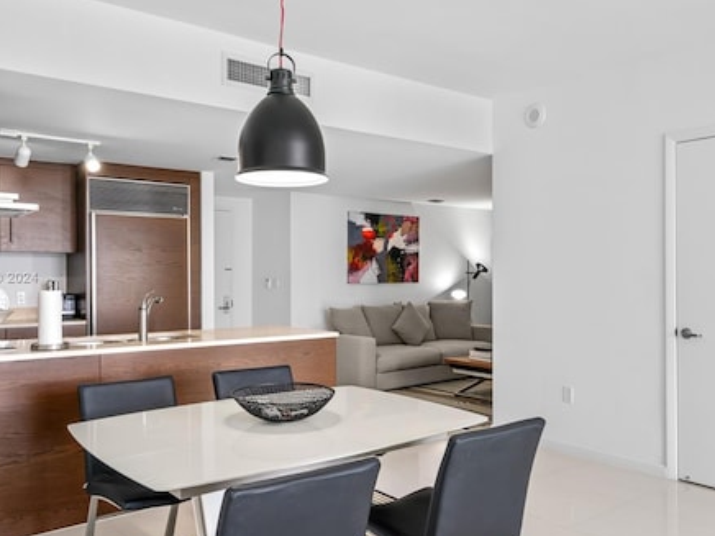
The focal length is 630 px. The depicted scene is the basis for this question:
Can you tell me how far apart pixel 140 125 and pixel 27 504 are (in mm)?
2201

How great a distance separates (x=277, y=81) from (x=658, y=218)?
275 centimetres

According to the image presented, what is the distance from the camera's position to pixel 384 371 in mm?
6520

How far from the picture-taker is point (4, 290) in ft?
16.7

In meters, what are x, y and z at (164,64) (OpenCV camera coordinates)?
(-1.00, -1.06, 3.31)

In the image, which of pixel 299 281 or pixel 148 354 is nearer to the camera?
pixel 148 354

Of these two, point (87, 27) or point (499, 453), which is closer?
point (499, 453)

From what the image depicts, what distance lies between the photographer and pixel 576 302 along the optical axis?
14.3 ft

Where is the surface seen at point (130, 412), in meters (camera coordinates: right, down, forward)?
(-0.98, 0.63, 2.73)

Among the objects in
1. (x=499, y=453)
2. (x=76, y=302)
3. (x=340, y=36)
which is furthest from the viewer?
(x=76, y=302)

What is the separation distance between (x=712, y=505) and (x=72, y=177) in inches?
196

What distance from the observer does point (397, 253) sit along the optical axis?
814cm

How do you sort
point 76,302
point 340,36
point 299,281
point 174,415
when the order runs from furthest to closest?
point 299,281
point 76,302
point 340,36
point 174,415

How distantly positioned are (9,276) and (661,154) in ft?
16.1

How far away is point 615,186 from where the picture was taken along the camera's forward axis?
4164mm

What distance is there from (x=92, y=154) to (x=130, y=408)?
243 centimetres

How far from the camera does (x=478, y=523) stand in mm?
1884

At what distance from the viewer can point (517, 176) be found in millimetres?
4733

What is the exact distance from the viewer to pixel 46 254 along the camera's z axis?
5.29 meters

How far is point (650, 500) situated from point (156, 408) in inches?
106

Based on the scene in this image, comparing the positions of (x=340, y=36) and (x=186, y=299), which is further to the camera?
(x=186, y=299)

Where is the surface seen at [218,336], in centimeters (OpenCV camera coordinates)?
(-84, 42, 381)

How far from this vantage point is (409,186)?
663 centimetres
